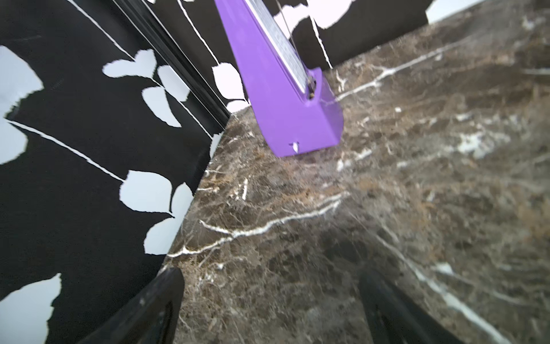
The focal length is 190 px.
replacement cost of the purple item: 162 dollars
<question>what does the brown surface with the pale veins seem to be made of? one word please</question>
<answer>marble</answer>
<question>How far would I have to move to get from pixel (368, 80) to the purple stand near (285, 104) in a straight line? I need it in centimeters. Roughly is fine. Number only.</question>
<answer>16</answer>
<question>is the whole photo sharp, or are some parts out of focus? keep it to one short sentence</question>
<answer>some parts are out of focus, especially the dark shapes along the bottom edge.</answer>
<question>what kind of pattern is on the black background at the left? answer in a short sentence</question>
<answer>it has white leaves on thin, pale stems.</answer>
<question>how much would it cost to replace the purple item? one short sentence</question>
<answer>it would cost 162 dollars to replace.</answer>
